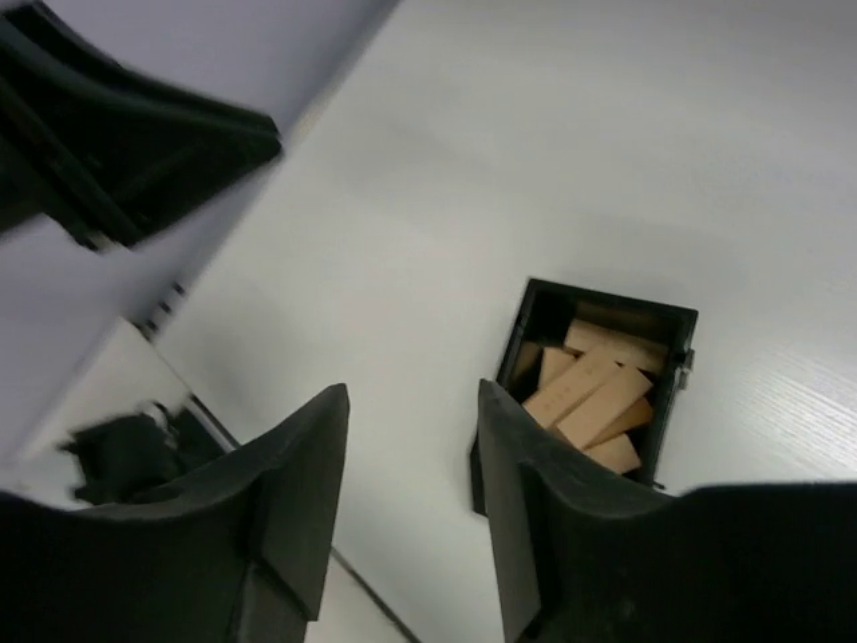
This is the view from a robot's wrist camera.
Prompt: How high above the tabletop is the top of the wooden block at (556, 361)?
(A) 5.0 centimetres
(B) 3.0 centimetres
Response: B

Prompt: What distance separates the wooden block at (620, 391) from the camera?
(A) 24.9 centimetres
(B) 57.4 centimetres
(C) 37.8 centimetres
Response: C

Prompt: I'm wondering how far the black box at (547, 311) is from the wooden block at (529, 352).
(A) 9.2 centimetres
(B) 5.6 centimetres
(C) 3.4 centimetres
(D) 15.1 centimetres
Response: C

